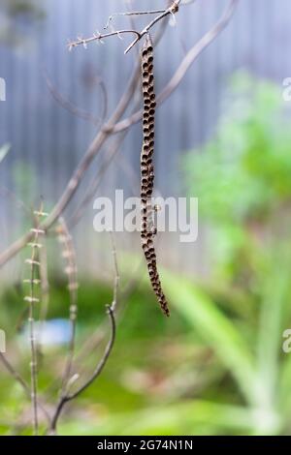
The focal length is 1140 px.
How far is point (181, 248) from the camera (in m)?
2.350
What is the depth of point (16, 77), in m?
2.514
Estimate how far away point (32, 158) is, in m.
2.536
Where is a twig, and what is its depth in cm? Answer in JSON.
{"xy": [30, 317], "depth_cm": 71.4}
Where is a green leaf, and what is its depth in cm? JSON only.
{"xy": [213, 330], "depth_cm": 176.2}
